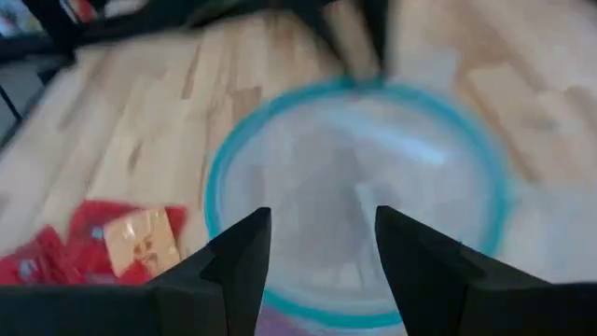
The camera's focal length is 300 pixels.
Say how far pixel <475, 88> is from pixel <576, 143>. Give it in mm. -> Straight line: 96 millimetres.
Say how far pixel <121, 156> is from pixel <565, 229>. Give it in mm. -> Straight line: 393 millimetres.
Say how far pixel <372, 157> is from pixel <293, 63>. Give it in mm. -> Straight line: 179 millimetres.
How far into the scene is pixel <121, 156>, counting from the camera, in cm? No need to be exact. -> The camera is 32 centimetres from pixel <121, 156>.
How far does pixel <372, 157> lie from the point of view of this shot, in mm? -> Estimated at 266 millimetres.
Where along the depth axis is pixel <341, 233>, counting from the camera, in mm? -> Roughly 229 millimetres from the viewpoint.
